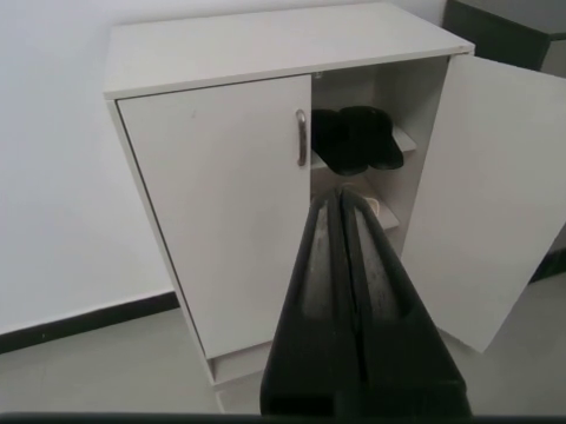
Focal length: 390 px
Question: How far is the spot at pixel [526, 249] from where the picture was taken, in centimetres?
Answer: The camera is 66.9 centimetres from the spot at pixel [526, 249].

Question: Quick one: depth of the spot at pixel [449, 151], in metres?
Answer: Looks like 0.645 metres.

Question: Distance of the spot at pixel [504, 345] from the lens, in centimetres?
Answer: About 100.4 centimetres.

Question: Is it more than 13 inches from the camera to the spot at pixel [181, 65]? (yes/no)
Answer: Yes

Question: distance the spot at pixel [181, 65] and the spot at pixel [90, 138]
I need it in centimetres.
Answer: Just about 35.9 centimetres.

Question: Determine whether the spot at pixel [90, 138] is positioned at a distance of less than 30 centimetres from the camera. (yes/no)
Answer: No

